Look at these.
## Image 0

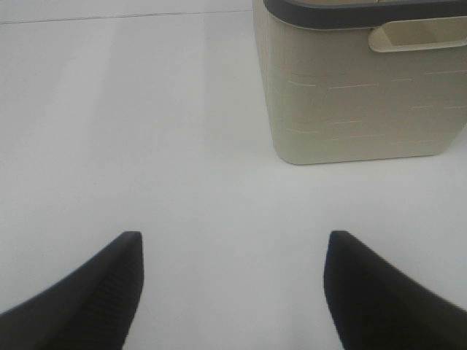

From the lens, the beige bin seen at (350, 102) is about fourteen inches away.
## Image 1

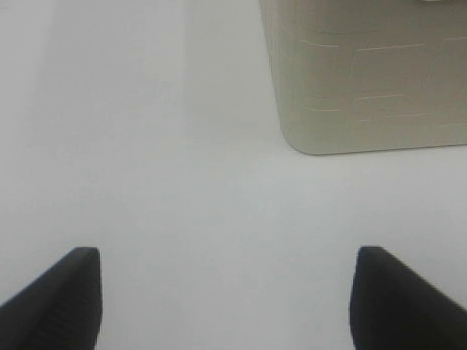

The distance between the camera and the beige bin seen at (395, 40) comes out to thirteen inches.
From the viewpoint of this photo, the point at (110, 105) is twenty inches away.
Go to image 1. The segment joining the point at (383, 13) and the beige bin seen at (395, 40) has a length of one inch.
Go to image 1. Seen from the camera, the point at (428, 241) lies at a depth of sixteen inches.
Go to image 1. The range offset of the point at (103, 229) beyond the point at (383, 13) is four inches.
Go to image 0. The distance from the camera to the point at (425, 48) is twelve inches.
